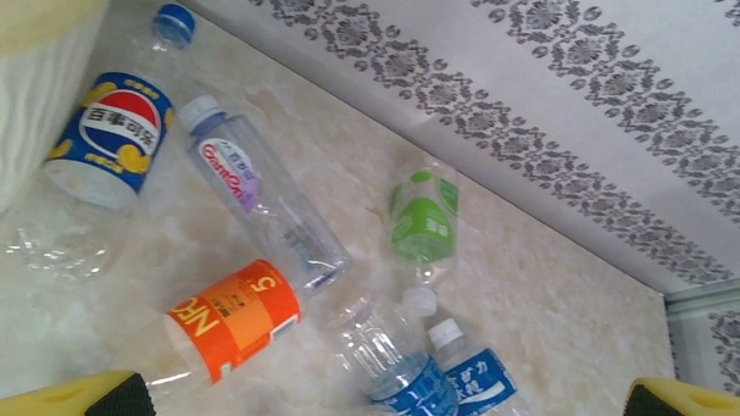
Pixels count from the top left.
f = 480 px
[request] Which side edge of the image is the green bottle located at (x=424, y=220) not nearer to than the NFC bottle located at (x=232, y=317), left or right?
[A] right
[B] left
[reply] [B]
[request] From the camera's view, the space between the NFC bottle located at (x=232, y=317) and the green bottle located at (x=424, y=220) lies on which side of the green bottle located at (x=424, y=220), left or right?
[A] left
[B] right
[reply] [A]
[request] If the camera faces along -z, as in OpenGL, which would have the larger z coordinate, the green bottle located at (x=424, y=220) or the NFC bottle located at (x=232, y=317)?
[A] the green bottle
[B] the NFC bottle
[reply] [B]
